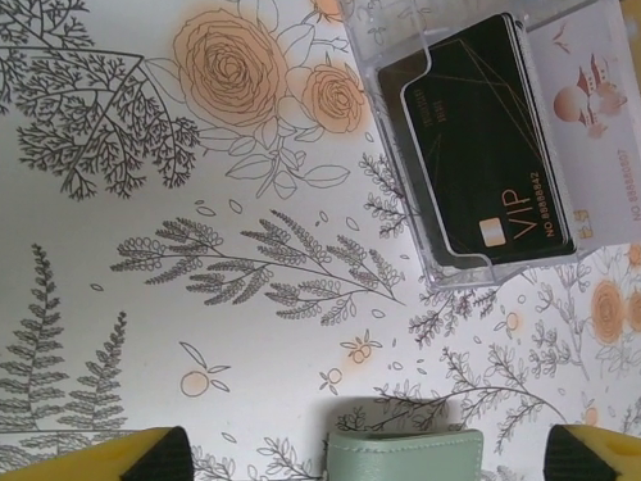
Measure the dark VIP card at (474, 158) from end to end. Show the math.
Real size: about 8.6 cm
Opposite edges: (444, 41), (502, 262)
Size in pixels = sqrt((502 - 444)^2 + (262 - 41)^2) = 228 px
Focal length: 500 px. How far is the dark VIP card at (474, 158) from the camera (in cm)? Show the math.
Depth = focal length * real size / size in pixels = 500 * 8.6 / 228 = 18.9 cm
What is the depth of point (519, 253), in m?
0.194
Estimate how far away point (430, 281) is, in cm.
21.8
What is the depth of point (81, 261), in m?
0.138
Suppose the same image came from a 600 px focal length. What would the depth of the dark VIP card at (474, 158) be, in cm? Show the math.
Depth = focal length * real size / size in pixels = 600 * 8.6 / 228 = 22.6 cm
